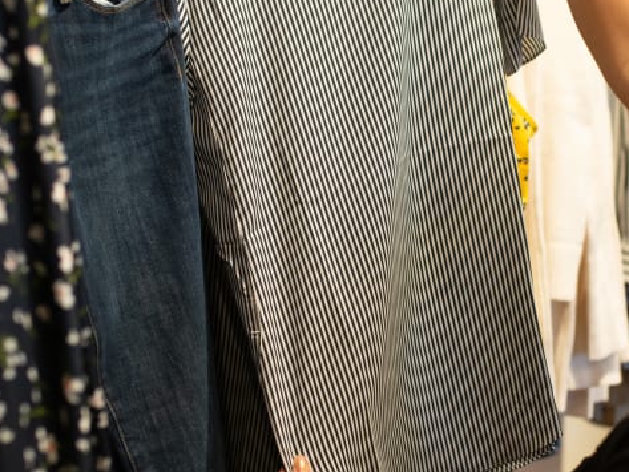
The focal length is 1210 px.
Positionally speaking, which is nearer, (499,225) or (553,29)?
(499,225)

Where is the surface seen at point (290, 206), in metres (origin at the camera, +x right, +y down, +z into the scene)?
(-0.02, -0.03, 1.09)

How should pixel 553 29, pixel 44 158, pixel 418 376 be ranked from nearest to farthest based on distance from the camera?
pixel 44 158
pixel 418 376
pixel 553 29

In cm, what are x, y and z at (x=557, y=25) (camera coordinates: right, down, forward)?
(35, -30, 175)

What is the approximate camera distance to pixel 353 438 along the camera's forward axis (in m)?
1.11

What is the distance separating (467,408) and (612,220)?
0.65 meters

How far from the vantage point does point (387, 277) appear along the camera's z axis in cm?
117

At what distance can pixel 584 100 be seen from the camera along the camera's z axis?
68.5 inches

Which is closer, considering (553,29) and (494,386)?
(494,386)

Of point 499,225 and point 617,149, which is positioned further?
point 617,149

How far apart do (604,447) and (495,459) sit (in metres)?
0.26

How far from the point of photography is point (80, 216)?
96 centimetres

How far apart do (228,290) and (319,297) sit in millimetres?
84

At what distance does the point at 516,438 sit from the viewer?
1230mm

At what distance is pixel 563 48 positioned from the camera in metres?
1.73

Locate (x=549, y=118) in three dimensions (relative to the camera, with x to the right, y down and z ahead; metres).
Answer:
(0.34, -0.17, 1.71)

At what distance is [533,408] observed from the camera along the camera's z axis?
1.23m

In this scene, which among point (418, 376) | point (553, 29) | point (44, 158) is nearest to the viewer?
point (44, 158)

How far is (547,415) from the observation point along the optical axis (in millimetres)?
1232

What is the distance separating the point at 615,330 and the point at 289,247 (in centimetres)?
82

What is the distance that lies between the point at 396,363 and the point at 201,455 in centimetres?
26

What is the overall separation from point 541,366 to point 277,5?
45 cm

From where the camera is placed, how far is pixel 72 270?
79 centimetres
